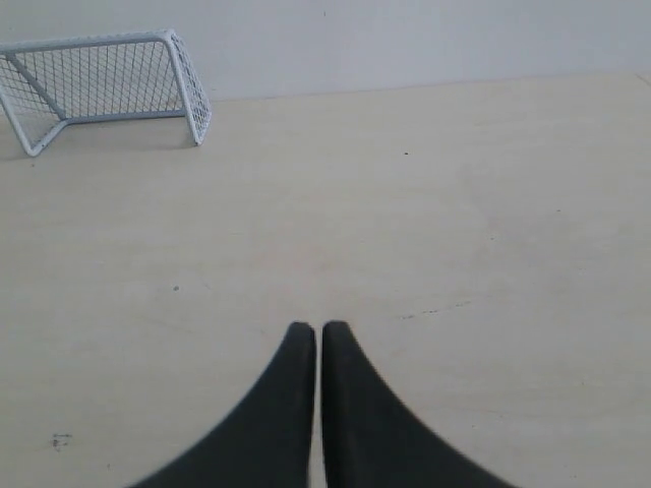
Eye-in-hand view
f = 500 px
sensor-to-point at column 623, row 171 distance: 18 inches
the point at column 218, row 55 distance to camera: 25 inches
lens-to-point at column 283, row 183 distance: 19 inches
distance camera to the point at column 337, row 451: 3 inches
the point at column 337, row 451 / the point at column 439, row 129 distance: 21 inches
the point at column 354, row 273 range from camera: 15 inches
